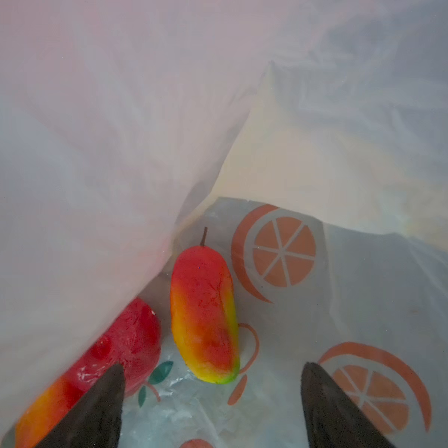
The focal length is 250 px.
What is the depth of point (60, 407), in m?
0.155
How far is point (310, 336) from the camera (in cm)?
17.8
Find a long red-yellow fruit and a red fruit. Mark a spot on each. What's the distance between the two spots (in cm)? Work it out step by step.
Long red-yellow fruit: pixel (204, 322), depth ≈ 15.3 cm
Red fruit: pixel (129, 344), depth ≈ 16.9 cm
Gap across the image ≈ 5.4 cm
Depth gap = 16.9 - 15.3 = 1.6 cm
Distance = √(gap across the image² + depth gap²) = √(5.4² + 1.6²) = 5.6 cm
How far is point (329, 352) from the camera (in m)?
0.172
